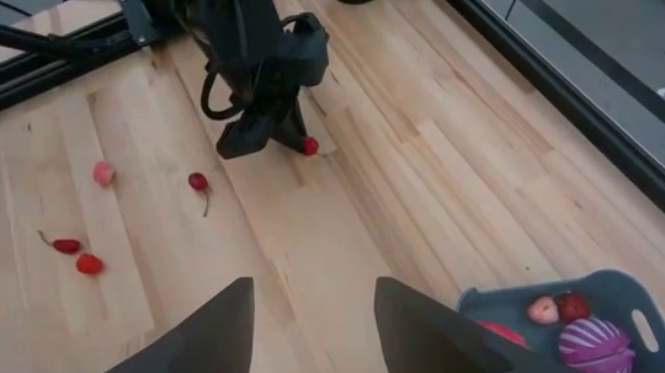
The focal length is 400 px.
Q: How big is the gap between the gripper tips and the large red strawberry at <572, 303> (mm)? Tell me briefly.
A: Roughly 366 millimeters.
